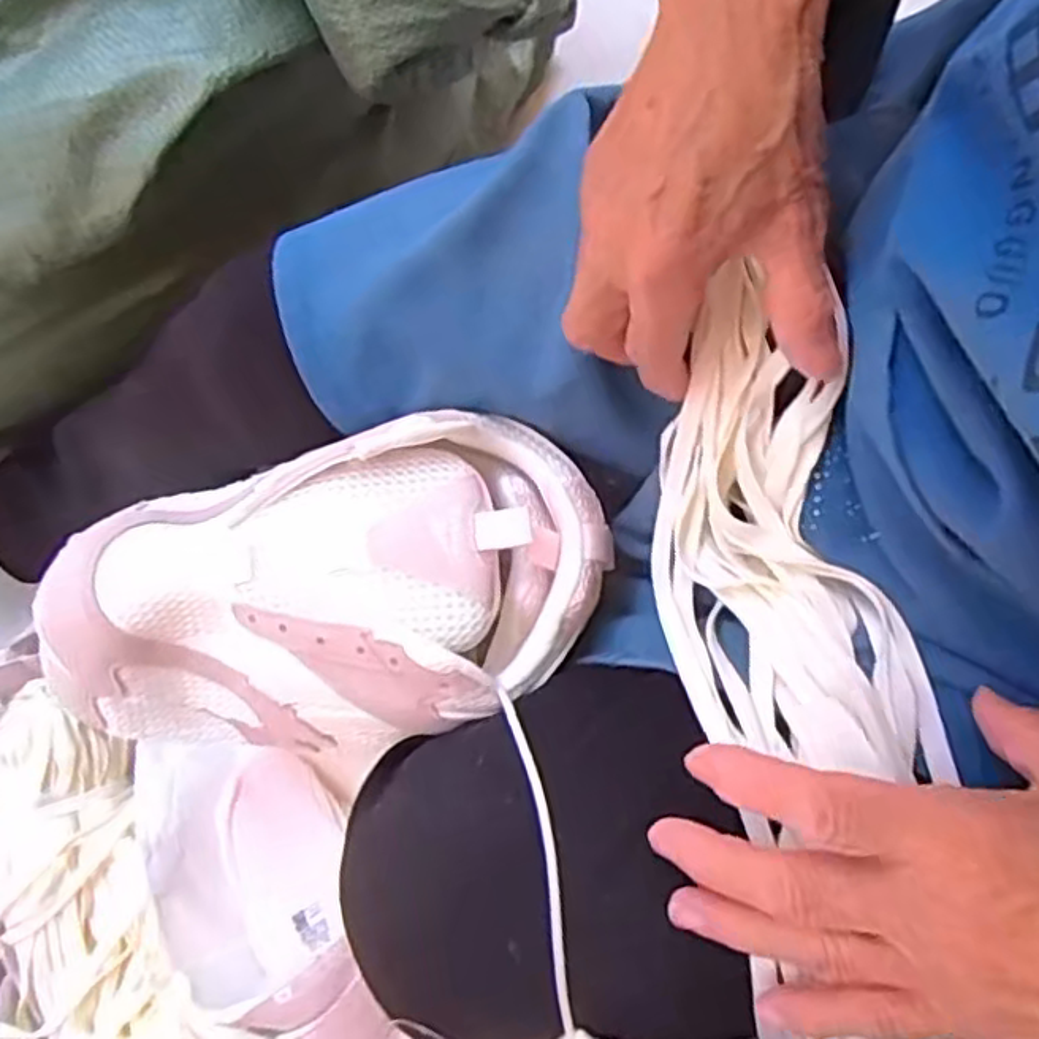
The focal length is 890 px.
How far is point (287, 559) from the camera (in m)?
0.340
